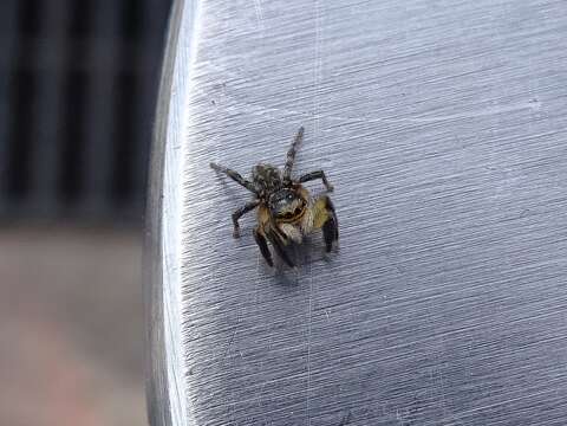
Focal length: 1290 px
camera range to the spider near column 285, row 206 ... 10.2 cm.
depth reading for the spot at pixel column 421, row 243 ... 9.2 cm.
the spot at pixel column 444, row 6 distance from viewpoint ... 9.4 cm.
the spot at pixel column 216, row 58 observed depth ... 9.5 cm.
